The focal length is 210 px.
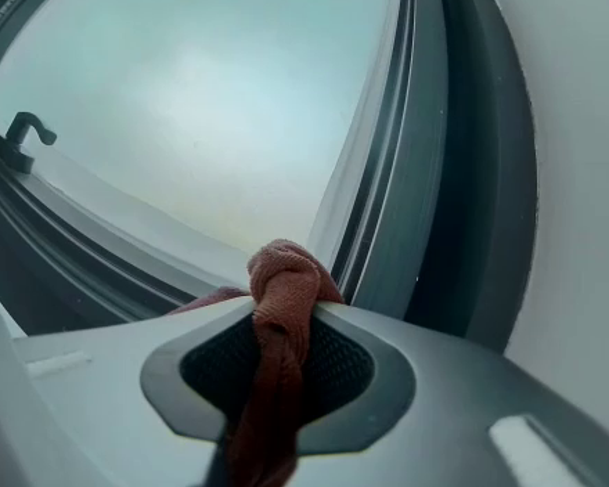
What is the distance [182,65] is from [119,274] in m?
0.212

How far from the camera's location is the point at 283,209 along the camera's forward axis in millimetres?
178

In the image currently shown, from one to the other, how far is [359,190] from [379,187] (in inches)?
0.72

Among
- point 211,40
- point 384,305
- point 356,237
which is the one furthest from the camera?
point 211,40

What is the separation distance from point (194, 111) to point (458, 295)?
0.245 m

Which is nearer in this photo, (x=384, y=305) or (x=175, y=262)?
(x=384, y=305)

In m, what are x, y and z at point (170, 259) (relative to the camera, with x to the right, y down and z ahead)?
(-0.108, 0.017, 0.154)

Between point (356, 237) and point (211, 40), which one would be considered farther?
point (211, 40)

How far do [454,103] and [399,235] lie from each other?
0.099 meters

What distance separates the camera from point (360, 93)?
181 mm

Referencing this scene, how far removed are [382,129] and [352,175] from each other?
4.5 cm

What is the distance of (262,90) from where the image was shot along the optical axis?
0.543 feet

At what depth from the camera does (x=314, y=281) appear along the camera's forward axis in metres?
0.101

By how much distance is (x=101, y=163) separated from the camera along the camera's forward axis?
142 mm

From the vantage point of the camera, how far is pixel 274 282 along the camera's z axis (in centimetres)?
9.9

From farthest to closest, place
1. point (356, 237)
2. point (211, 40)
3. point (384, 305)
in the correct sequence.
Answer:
1. point (211, 40)
2. point (356, 237)
3. point (384, 305)

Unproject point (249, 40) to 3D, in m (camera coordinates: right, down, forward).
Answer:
(-0.057, -0.219, 0.157)

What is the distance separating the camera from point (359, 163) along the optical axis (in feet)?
0.515

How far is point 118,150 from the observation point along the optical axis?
0.145 metres

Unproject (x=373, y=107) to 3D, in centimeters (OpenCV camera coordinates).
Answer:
(6.5, -11.9, 15.9)

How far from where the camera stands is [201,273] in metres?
0.157

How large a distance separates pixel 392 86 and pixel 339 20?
0.546ft
